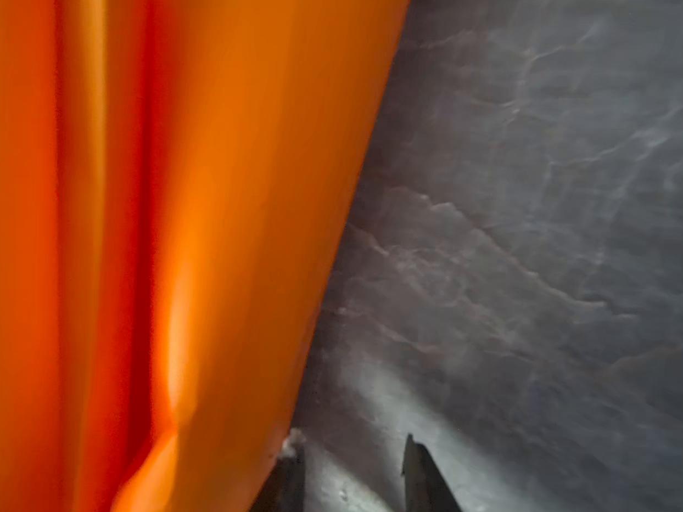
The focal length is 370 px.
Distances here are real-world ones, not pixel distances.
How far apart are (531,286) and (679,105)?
56 millimetres

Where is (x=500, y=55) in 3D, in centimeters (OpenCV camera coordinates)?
(4.9, -5.7, 11.1)

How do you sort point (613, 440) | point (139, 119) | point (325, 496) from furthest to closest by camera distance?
point (325, 496) → point (613, 440) → point (139, 119)

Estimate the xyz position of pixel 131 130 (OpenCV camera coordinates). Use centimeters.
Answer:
(-4.1, -2.3, 7.5)

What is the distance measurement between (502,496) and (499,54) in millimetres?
125

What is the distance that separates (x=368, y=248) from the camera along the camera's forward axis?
0.130 metres

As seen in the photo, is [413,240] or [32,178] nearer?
[32,178]

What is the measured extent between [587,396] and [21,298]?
13.8cm

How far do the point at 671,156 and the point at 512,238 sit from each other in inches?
1.66

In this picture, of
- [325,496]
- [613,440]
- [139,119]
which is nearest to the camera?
[139,119]

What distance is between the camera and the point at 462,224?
115 millimetres

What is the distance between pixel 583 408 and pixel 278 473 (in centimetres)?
8.3

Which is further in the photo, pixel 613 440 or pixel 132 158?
pixel 613 440

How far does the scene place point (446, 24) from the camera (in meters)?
0.119

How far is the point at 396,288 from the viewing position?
0.125 m

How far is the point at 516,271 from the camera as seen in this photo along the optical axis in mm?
108

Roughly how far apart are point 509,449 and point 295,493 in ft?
0.218

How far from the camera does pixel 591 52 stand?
0.101m

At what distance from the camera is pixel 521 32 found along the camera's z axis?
0.109m

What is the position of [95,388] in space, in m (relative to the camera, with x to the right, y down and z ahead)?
(-0.056, 0.028, 0.087)

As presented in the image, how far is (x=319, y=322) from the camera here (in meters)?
0.138

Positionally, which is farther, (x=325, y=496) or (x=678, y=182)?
(x=325, y=496)

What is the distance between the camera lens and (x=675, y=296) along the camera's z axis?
92 millimetres
